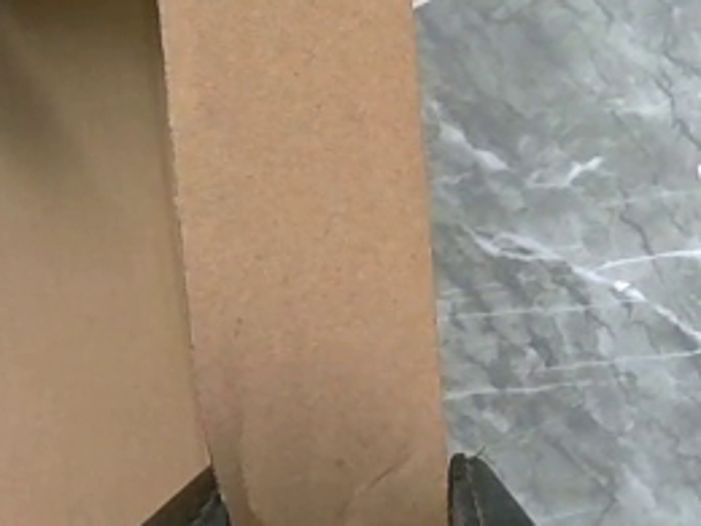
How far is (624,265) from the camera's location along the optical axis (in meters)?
0.265

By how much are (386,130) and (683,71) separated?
16.6 cm

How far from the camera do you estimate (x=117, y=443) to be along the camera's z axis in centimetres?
24.5

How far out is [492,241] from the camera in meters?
0.261

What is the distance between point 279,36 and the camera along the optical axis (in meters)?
0.123

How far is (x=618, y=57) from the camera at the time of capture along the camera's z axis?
0.869 ft

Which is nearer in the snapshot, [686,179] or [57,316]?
[57,316]

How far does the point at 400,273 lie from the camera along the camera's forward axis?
12.5 centimetres

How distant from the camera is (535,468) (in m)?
0.262

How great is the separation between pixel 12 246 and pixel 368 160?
0.143 metres

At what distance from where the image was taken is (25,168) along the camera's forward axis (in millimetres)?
244

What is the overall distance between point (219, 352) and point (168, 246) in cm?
13.0

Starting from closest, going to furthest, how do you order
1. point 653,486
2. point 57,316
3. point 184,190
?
1. point 184,190
2. point 57,316
3. point 653,486

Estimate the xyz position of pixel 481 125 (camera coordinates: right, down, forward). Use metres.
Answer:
(0.032, -0.033, 0.261)

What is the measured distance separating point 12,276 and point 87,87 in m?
0.046

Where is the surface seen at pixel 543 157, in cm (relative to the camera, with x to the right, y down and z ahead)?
(4.7, -2.6, 26.2)

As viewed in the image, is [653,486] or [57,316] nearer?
[57,316]

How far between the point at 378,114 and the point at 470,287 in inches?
5.50

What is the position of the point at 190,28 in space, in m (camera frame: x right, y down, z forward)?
(-0.018, -0.026, 0.121)

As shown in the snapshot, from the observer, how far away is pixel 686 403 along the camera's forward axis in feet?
0.875

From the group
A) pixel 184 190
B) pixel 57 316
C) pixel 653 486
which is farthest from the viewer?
pixel 653 486

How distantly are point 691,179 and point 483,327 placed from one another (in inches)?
2.56

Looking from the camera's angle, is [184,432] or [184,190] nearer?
[184,190]
